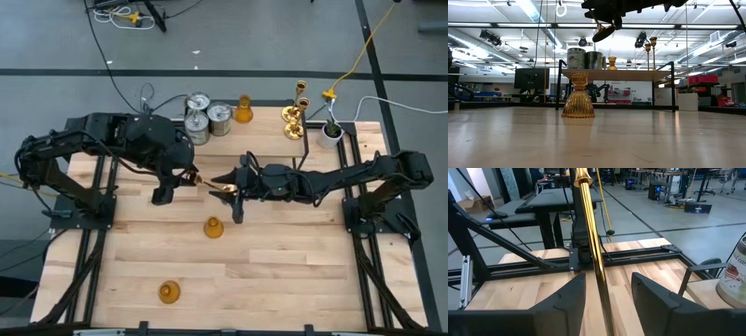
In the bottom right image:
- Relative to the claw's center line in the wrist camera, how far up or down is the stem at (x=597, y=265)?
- 19 millimeters up.
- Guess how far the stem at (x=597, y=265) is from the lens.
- Maybe 85 millimeters.
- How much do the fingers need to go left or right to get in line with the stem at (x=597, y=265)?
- Maybe 9 millimeters left.
